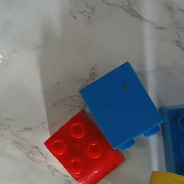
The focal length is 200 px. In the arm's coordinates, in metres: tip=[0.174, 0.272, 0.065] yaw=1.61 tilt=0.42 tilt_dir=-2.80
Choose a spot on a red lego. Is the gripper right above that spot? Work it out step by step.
Red lego: pixel (85, 149)
Where the gripper would land: (80, 158)
Error right in the picture ≈ 0.003 m
Error up in the picture ≈ 0.006 m
Picture right, in the arm's axes = (cos(yaw), sin(yaw)) = (cos(1.61), sin(1.61)) = (-0.039, 0.999)
Picture up, in the arm's axes = (-sin(yaw), cos(yaw)) = (-0.999, -0.039)
Move = error right × picture right + error up × picture up = 0.003 × (-0.039, 0.999) + 0.006 × (-0.999, -0.039) = (-0.006, 0.003) m
Target = tip + move = (0.174, 0.272) + (-0.006, 0.003) = (0.168, 0.275) m
Distance to move = √((-0.006)² + 0.003²) = 0.007 m
Lined up (within 0.02 m)? 0.007 < 0.02, so yes
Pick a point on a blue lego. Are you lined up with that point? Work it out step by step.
Blue lego: pixel (120, 103)
Where the gripper would land: (80, 158)
Error right in the picture ≈ 0.022 m
Error up in the picture ≈ 0.035 m
Picture right, in the arm's axes = (cos(yaw), sin(yaw)) = (cos(1.61), sin(1.61)) = (-0.039, 0.999)
Picture up, in the arm's axes = (-sin(yaw), cos(yaw)) = (-0.999, -0.039)
Move = error right × picture right + error up × picture up = 0.022 × (-0.039, 0.999) + 0.035 × (-0.999, -0.039) = (-0.036, 0.021) m
Target = tip + move = (0.174, 0.272) + (-0.036, 0.021) = (0.138, 0.293) m
Distance to move = √((-0.036)² + 0.021²) = 0.042 m
Lined up (within 0.02 m)? 0.042 ≥ 0.02, so no
